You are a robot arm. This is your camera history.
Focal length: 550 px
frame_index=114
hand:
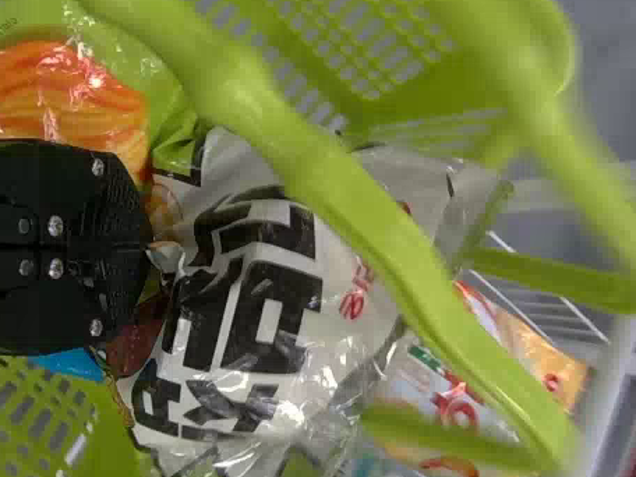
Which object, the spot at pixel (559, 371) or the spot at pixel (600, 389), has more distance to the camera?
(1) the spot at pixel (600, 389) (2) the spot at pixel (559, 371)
(2)
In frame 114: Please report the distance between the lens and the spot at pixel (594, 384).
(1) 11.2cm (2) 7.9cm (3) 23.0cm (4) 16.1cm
(3)
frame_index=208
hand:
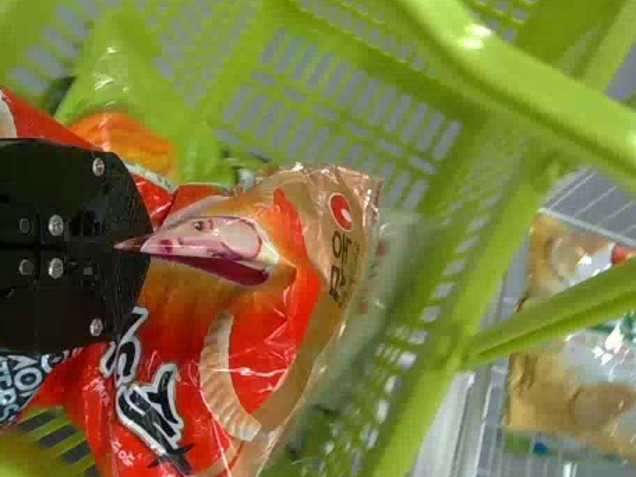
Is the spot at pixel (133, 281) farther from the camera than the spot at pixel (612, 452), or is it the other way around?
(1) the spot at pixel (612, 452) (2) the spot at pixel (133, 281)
(1)
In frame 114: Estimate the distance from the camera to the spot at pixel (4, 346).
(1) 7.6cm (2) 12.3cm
(2)
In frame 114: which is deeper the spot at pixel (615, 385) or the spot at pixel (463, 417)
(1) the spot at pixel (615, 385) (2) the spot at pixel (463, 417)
(2)
